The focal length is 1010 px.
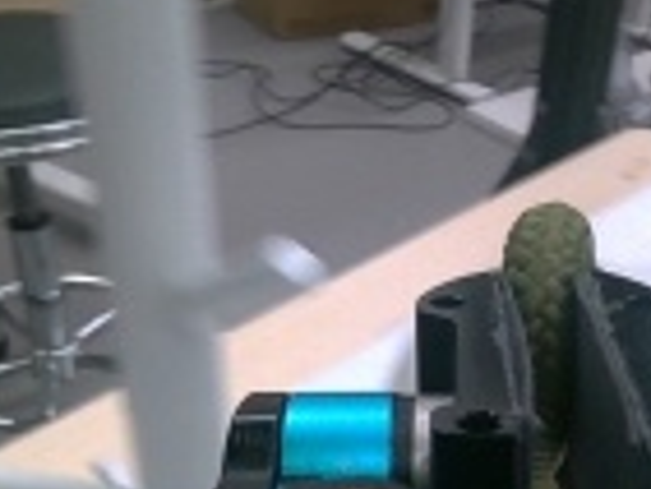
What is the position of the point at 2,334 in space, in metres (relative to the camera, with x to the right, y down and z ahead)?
(-0.460, 0.134, 1.504)

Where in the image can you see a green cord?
(542, 269)

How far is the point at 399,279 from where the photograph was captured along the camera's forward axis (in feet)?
1.83

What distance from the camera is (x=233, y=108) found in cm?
243.2

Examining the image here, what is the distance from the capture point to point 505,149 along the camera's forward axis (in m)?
2.27

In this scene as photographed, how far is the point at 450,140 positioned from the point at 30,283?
1.23m

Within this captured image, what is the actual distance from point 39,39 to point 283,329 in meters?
0.78

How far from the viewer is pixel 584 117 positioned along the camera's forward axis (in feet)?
4.73

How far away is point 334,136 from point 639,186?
1.67m

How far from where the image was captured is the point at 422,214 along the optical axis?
6.579ft

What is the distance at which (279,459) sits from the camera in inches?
3.54

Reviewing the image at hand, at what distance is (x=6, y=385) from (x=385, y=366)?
3.651 feet

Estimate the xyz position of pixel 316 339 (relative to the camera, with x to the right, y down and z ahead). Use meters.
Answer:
(-0.003, 0.048, 0.504)

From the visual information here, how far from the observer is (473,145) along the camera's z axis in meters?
2.29

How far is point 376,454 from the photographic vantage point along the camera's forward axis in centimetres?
8.9
